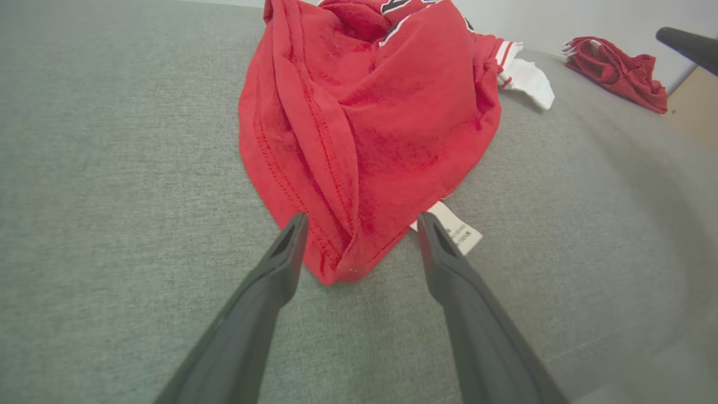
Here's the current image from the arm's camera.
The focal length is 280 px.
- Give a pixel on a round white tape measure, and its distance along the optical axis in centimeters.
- I don't see a round white tape measure.
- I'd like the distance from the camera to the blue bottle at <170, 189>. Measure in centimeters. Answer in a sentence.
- No blue bottle in view, so I can't say.
